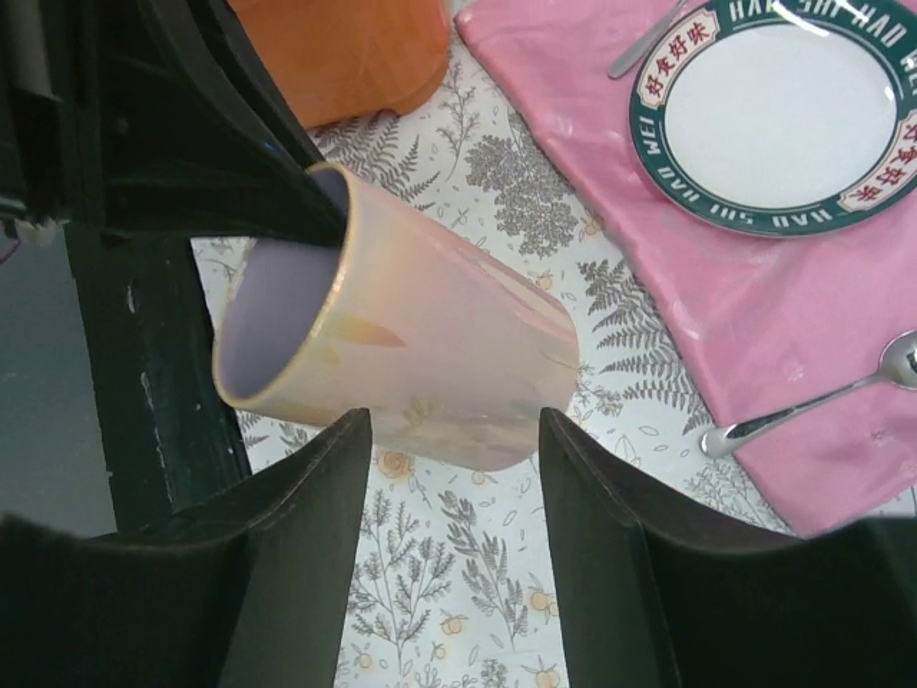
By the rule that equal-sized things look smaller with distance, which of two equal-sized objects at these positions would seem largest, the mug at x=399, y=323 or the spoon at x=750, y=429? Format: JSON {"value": "the mug"}
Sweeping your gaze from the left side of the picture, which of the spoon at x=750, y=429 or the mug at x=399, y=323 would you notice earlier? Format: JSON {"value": "the mug"}
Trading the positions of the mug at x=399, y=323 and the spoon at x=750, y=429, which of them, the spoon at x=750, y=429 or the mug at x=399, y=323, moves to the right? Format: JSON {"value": "the mug"}
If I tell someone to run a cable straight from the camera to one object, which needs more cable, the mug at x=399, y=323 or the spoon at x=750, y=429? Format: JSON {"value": "the spoon"}
